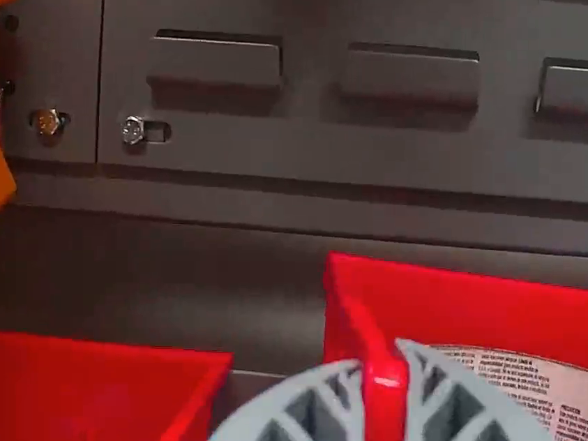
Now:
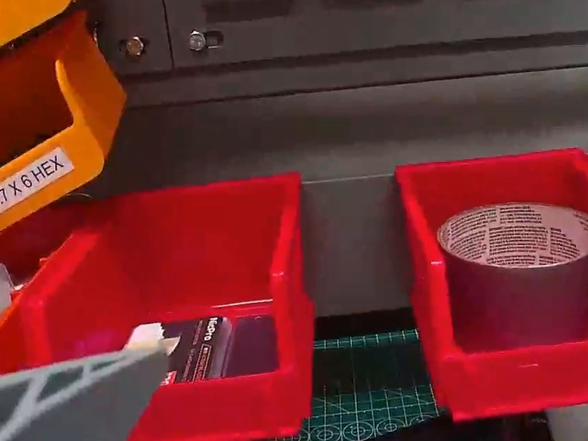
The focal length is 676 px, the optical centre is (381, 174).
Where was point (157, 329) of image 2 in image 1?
out of view
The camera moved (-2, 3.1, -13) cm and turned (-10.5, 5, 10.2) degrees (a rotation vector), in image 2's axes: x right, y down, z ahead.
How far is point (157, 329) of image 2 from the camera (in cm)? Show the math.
In image 1: out of view, so can't triangulate
Estimated depth: about 33.2 cm
